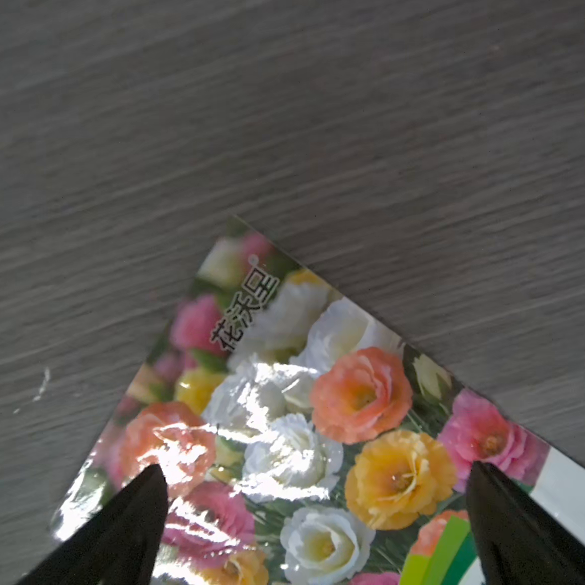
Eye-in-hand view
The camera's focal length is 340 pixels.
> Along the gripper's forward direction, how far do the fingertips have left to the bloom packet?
1.6 centimeters
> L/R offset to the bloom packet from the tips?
left: 0.5 centimeters
